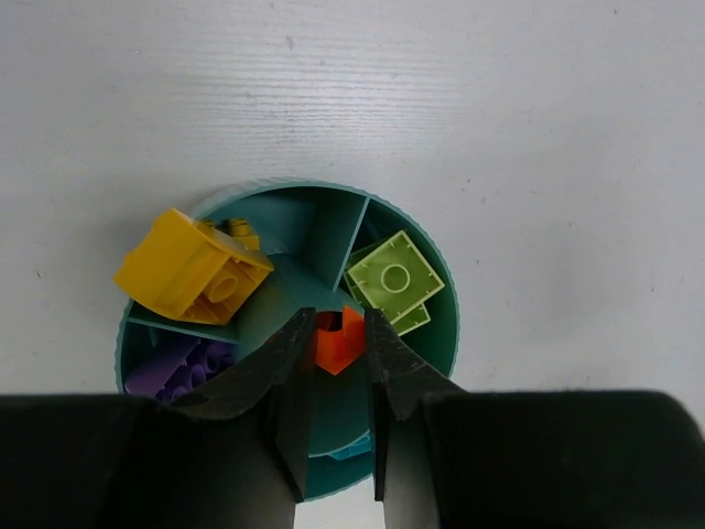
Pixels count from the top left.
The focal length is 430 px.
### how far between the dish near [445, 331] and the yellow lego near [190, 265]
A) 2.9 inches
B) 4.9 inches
B) 4.9 inches

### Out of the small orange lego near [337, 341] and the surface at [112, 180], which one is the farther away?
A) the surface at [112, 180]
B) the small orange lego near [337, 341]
A) the surface at [112, 180]

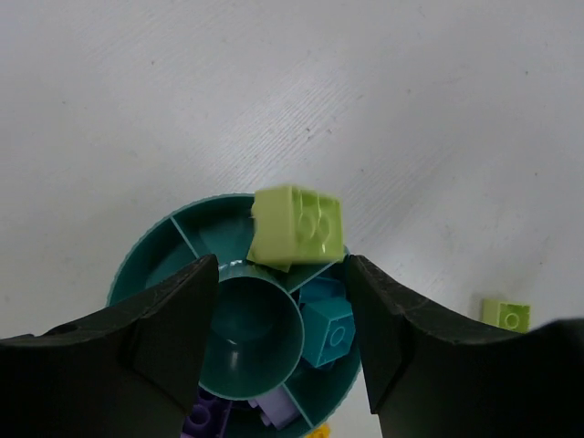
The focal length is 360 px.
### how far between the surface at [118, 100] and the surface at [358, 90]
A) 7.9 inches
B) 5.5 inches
A) 7.9 inches

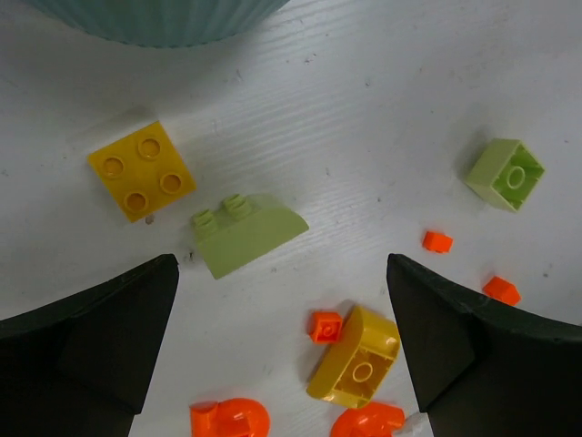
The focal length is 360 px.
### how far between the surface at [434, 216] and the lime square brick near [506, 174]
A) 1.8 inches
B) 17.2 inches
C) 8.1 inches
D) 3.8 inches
A) 1.8 inches

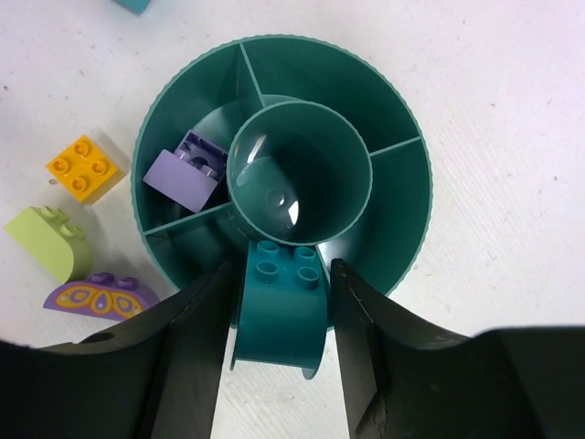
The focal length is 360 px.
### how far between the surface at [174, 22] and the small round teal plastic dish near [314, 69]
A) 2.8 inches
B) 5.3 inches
B) 5.3 inches

